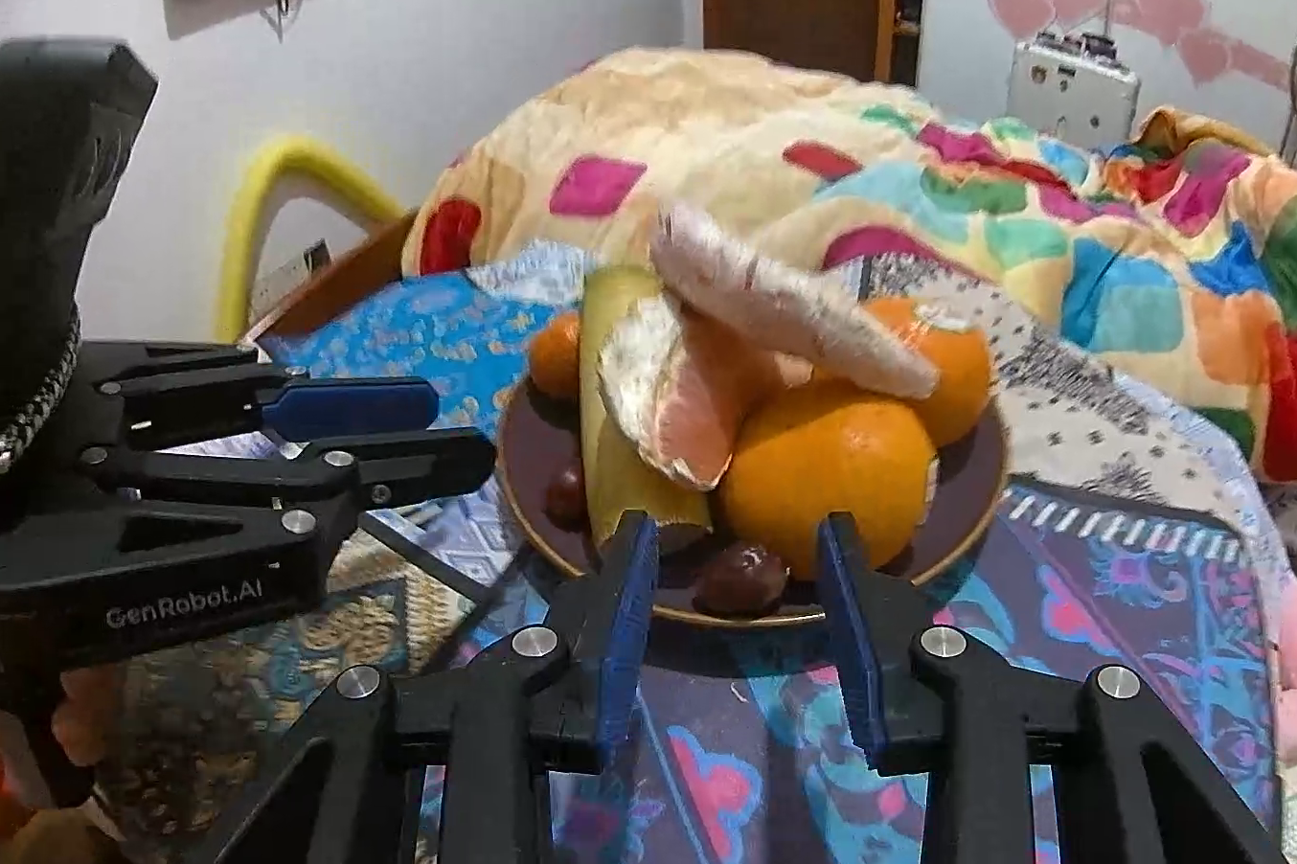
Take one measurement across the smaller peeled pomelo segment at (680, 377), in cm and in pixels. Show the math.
Physical size ≈ 4.5 cm
Endpoints: (616, 324), (739, 425)
Apparent size = √((739 - 616)² + (425 - 324)²) = 159 px
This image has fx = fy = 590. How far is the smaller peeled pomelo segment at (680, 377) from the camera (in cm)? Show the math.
Distance = focal length · physical size / apparent size = 590 · 4.5 / 159 = 16.7 cm
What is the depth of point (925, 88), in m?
1.697
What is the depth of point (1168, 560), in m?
0.173
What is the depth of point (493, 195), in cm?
61.6
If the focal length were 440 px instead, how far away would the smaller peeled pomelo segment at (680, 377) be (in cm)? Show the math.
Distance = focal length · physical size / apparent size = 440 · 4.5 / 159 = 12.5 cm
